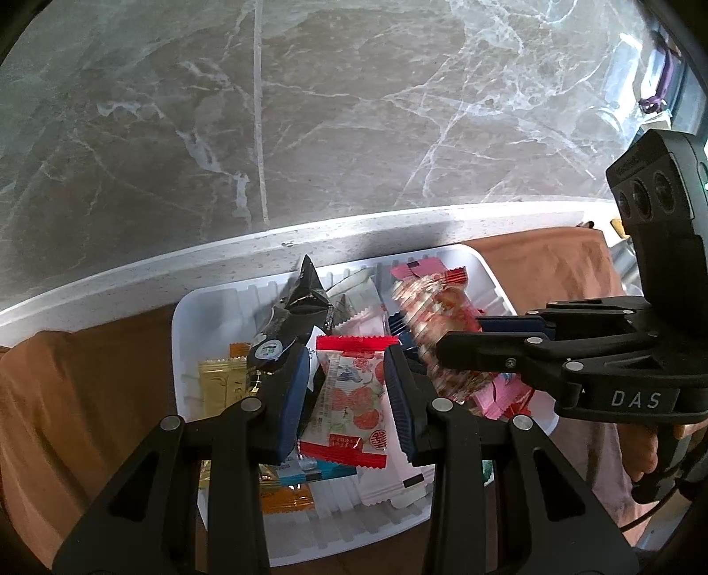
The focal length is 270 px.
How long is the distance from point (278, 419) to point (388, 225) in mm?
173

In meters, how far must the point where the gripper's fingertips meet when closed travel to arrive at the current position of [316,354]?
0.022

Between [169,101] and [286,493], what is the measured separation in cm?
22.8

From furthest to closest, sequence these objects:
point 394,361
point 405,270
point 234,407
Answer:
point 405,270 > point 394,361 > point 234,407

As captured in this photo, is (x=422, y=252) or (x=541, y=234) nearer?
(x=422, y=252)

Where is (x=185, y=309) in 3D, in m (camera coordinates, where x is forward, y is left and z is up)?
(0.173, 0.117, -0.018)

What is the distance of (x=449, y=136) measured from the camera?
16.7 cm

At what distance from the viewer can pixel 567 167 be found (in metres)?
0.241

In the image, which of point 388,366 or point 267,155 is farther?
point 267,155

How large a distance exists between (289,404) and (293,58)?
0.149m

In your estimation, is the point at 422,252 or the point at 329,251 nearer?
the point at 329,251

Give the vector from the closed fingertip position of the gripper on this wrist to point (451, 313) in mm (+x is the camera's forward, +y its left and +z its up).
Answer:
(8, -56, 19)

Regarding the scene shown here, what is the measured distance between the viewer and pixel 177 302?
0.189m

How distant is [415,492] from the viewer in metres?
0.133

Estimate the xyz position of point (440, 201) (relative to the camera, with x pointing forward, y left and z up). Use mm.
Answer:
(226, -84, 74)

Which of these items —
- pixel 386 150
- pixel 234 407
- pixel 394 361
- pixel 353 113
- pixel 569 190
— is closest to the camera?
pixel 234 407

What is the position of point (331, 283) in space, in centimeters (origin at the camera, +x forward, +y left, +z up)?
(21.5, 1.2, 0.1)

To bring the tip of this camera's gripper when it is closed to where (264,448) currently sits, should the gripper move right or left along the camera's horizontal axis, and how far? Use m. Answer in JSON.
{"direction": "left", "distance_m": 0.022}

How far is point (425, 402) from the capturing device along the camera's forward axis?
8.1 cm

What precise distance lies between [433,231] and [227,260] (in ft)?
0.569

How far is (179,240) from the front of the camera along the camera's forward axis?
0.529ft

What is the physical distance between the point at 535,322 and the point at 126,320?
0.294m

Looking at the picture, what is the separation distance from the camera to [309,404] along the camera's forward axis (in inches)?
5.03

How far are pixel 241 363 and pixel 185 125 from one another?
0.144 m

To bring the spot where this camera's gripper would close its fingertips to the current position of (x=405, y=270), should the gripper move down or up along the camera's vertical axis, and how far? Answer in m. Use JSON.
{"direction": "up", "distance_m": 0.045}

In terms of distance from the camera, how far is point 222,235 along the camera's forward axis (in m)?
0.175

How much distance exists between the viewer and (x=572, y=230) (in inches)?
13.66
